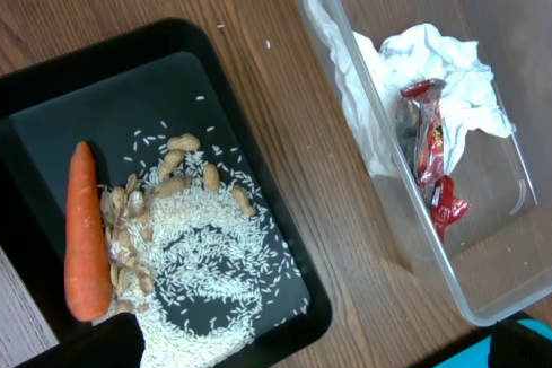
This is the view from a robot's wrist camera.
Are the gripper fingertips closer than 18 centimeters to the black tray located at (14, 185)? Format: JSON Answer: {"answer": false}
The carrot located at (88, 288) — how far ahead of the fingertips along the approach axis? Give it in cm. Format: JSON Answer: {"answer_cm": 14.2}
In this picture, the carrot is left of the gripper or right? Format: JSON Answer: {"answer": "left"}
